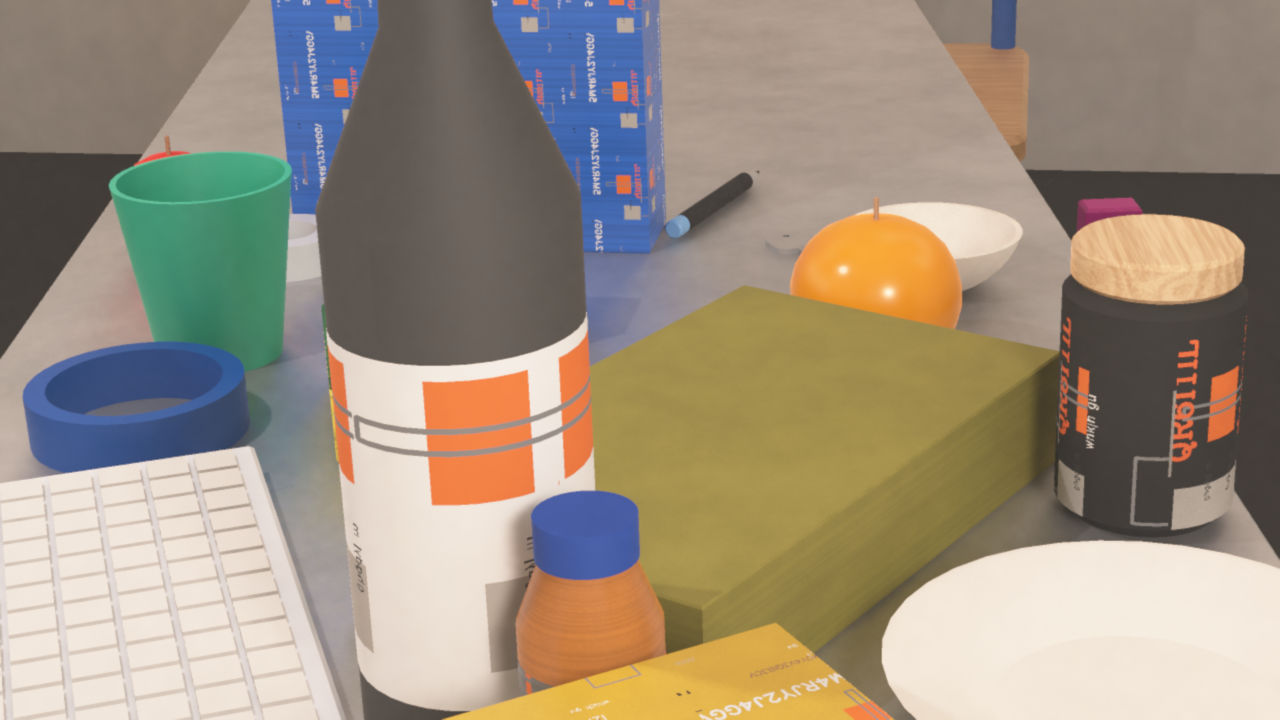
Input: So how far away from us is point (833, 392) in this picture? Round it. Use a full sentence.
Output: The camera is separated from point (833, 392) by 82 centimetres.
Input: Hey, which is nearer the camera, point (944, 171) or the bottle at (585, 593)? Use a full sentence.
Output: Of point (944, 171) and the bottle at (585, 593), nearest the camera position is the bottle at (585, 593).
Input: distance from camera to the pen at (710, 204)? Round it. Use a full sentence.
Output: In this image, the depth of the pen at (710, 204) is roughly 118 centimetres.
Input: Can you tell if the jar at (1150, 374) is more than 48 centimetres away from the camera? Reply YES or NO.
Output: YES
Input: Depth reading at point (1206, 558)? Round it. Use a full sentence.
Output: Along the camera's viewing axis, point (1206, 558) is 74 centimetres out.
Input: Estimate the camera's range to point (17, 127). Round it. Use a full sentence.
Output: The estimated depth of point (17, 127) from the camera is 387 centimetres.
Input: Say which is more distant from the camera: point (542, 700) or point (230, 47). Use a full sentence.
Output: For point (542, 700) versus point (230, 47), the deeper object is point (230, 47).
